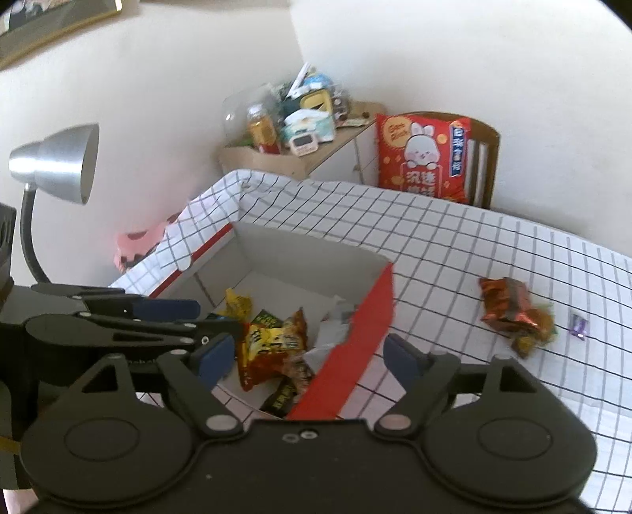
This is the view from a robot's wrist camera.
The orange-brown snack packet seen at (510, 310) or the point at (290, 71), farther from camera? the point at (290, 71)
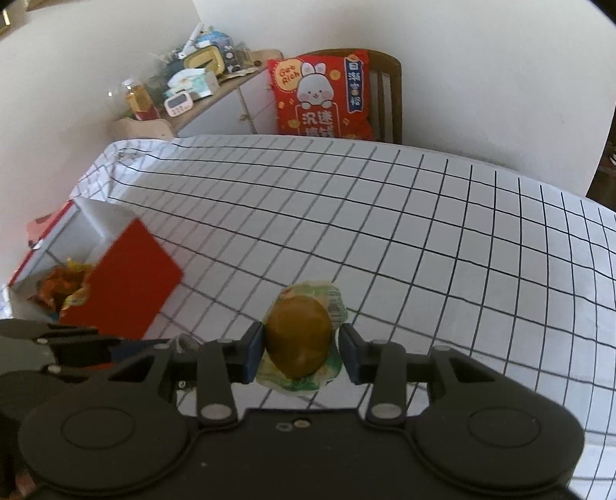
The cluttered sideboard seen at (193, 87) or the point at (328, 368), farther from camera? the cluttered sideboard seen at (193, 87)
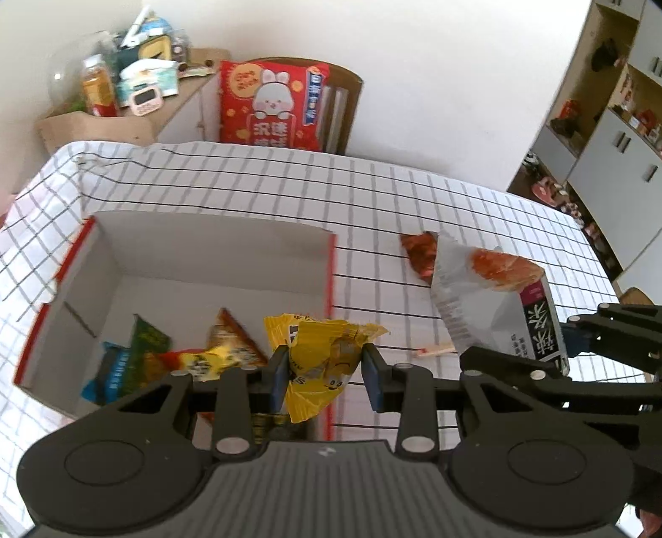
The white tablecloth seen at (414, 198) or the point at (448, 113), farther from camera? the point at (448, 113)
